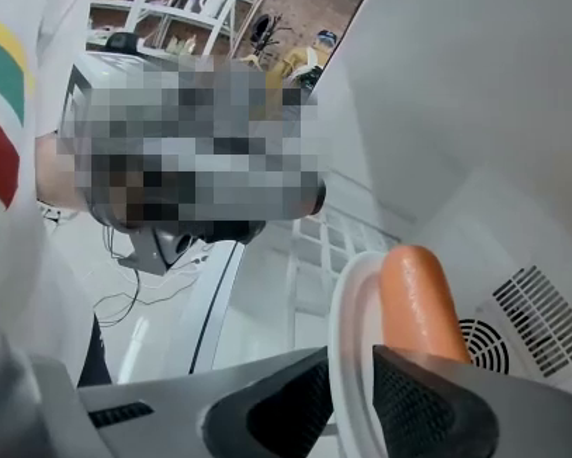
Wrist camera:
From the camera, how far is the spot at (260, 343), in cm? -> 34.2 cm
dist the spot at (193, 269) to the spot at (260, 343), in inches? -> 45.8 in
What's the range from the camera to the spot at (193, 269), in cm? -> 136.5 cm
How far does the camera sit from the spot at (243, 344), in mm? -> 332 mm
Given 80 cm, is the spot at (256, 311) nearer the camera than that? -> Yes
